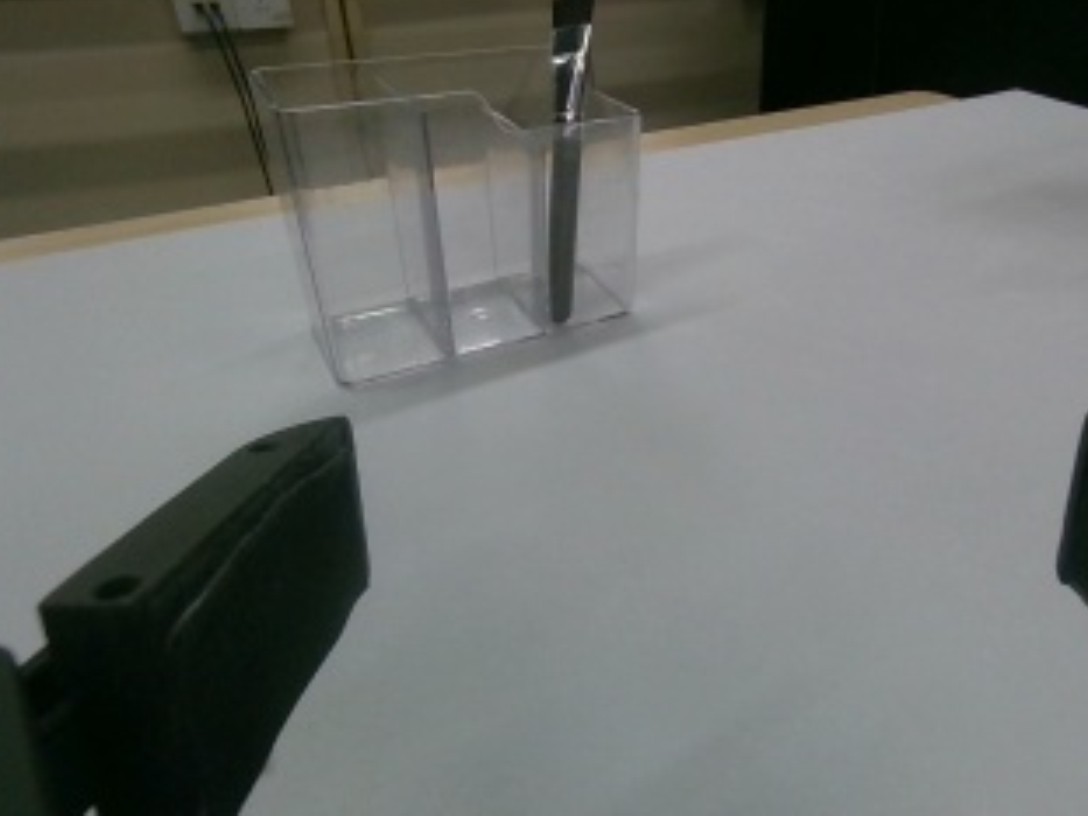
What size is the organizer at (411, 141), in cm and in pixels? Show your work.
Actual span ≈ 12.5 cm
Opposite edges: (297, 230), (638, 154)
Span in the image = √((638 − 297)² + (230 − 154)²) = 349 px
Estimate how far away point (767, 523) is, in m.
0.229
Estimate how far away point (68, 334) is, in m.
0.305
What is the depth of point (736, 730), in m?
0.174
